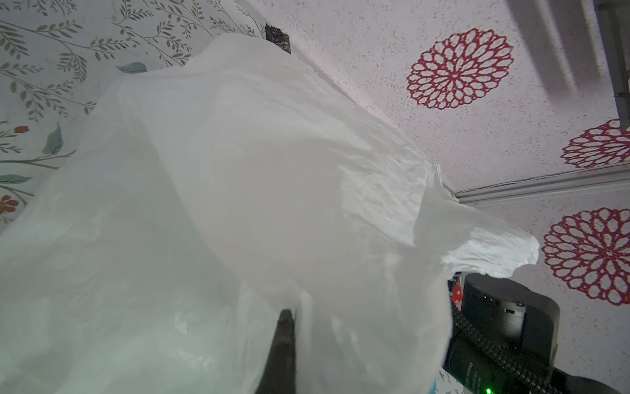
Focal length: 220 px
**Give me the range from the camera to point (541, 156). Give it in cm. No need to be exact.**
56 cm.

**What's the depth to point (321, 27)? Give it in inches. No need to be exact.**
17 in.

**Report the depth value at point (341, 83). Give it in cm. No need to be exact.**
52 cm.

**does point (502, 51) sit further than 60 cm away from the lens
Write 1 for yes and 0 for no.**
0

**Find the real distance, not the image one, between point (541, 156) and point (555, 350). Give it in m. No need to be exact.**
0.63 m.

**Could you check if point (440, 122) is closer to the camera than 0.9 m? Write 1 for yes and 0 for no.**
1

